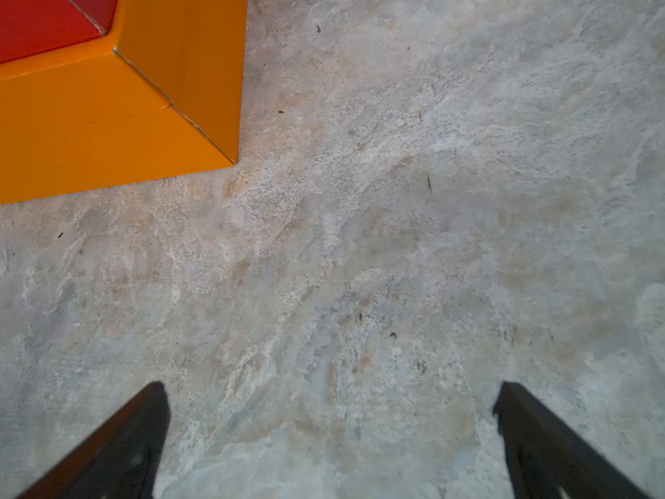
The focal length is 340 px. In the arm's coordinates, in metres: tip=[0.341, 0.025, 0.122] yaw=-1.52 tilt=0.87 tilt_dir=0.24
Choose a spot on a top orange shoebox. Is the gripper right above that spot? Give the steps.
Top orange shoebox: at (61, 19)
Where the gripper would land: (385, 379)
Error right in the picture ≈ -0.119 m
Error up in the picture ≈ 0.136 m
Picture right, in the arm's axes = (cos(yaw), sin(yaw)) = (cos(-1.52), sin(-1.52)) = (0.051, -0.999)
Picture up, in the arm's axes = (-sin(yaw), cos(yaw)) = (0.999, 0.051)
Move = error right × picture right + error up × picture up = -0.119 × (0.051, -0.999) + 0.136 × (0.999, 0.051) = (0.130, 0.126) m
Target = tip + move = (0.341, 0.025) + (0.130, 0.126) = (0.471, 0.151) m
Distance to move = √(0.130² + 0.126²) = 0.181 m
Lined up (within 0.02 m)? 0.181 ≥ 0.02, so no
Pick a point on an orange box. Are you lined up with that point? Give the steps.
Orange box: at (112, 110)
Where the gripper would land: (385, 379)
Error right in the picture ≈ -0.137 m
Error up in the picture ≈ 0.129 m
Picture right, in the arm's axes = (cos(yaw), sin(yaw)) = (cos(-1.52), sin(-1.52)) = (0.051, -0.999)
Picture up, in the arm's axes = (-sin(yaw), cos(yaw)) = (0.999, 0.051)
Move = error right × picture right + error up × picture up = -0.137 × (0.051, -0.999) + 0.129 × (0.999, 0.051) = (0.122, 0.143) m
Target = tip + move = (0.341, 0.025) + (0.122, 0.143) = (0.463, 0.168) m
Distance to move = √(0.122² + 0.143²) = 0.188 m
Lined up (within 0.02 m)? 0.188 ≥ 0.02, so no
